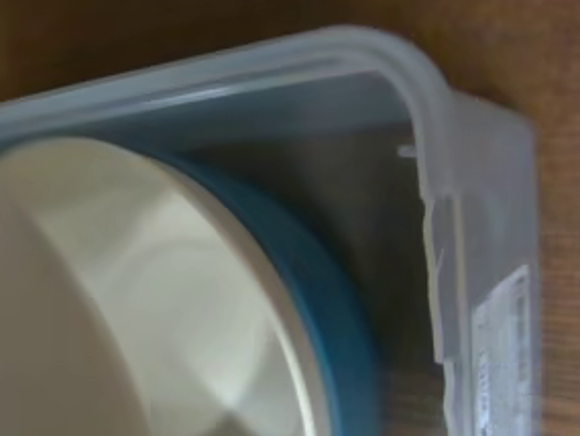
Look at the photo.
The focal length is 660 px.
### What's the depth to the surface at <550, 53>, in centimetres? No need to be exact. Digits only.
20

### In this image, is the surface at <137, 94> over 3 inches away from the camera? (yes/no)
yes

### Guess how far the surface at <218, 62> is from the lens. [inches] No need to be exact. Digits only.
5

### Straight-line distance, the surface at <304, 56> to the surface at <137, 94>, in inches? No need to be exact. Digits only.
2

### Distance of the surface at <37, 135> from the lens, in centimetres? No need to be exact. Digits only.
18

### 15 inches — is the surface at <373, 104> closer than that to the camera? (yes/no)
yes

